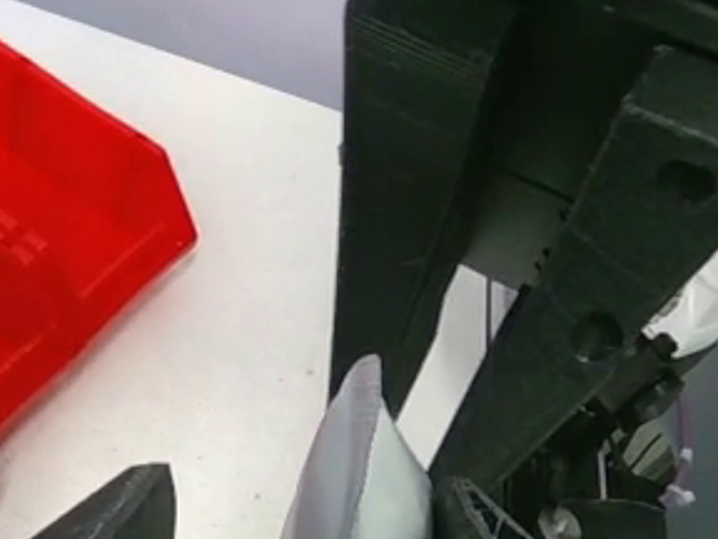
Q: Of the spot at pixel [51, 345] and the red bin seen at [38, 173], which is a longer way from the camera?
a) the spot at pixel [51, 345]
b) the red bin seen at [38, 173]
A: b
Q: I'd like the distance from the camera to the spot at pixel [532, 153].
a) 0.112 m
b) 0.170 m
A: b
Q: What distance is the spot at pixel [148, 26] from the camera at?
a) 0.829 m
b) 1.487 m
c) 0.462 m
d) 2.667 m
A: a
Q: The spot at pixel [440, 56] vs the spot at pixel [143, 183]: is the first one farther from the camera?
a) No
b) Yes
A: a
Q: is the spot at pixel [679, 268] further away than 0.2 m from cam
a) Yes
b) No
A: b
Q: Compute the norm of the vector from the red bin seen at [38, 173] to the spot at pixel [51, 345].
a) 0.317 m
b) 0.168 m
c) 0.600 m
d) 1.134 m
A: b
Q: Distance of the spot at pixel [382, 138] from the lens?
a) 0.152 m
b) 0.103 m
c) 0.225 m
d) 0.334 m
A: a
